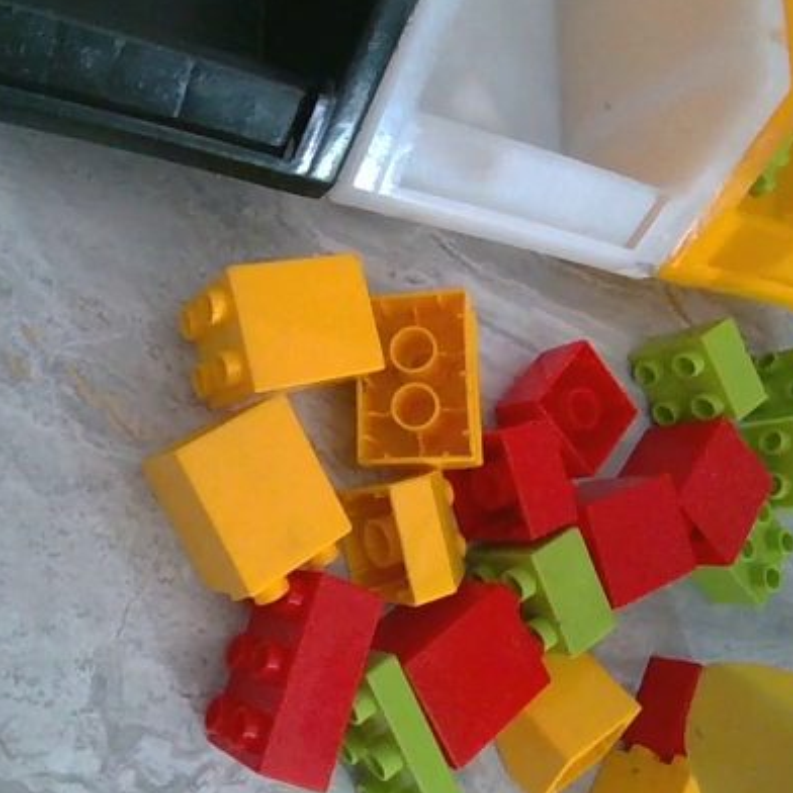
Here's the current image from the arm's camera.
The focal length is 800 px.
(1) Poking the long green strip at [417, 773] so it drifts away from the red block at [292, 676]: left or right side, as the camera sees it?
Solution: left
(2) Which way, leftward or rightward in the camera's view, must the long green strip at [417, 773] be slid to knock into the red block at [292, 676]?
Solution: leftward
